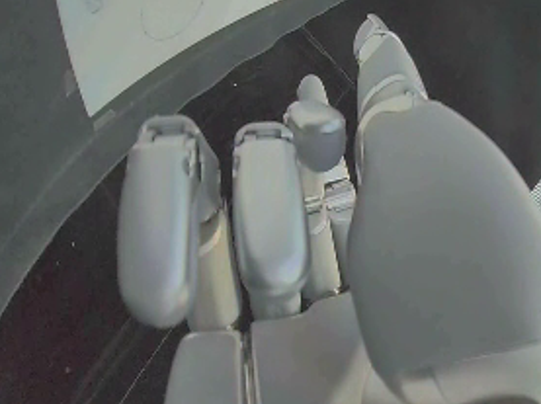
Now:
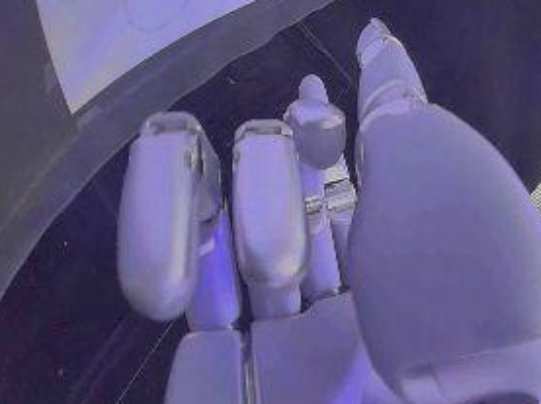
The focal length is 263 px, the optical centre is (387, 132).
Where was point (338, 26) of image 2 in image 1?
[338, 29]
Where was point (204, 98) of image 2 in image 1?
[209, 101]
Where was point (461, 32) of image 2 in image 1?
[460, 33]
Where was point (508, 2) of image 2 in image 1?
[506, 4]
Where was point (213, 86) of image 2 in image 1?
[218, 90]
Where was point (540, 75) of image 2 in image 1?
[538, 74]
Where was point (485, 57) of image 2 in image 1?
[483, 58]
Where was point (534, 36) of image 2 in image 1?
[531, 36]
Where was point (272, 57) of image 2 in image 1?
[274, 61]
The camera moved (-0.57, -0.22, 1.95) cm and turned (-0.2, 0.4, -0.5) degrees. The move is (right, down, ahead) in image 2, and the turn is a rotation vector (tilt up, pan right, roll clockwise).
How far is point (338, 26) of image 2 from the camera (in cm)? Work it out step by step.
Same point in image 1: (338, 29)
Lens distortion: too large to triangulate
Estimated depth ≈ 94.8 cm
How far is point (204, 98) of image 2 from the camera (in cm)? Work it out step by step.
Same point in image 1: (209, 101)
Lens distortion: too large to triangulate
Estimated depth ≈ 56.5 cm
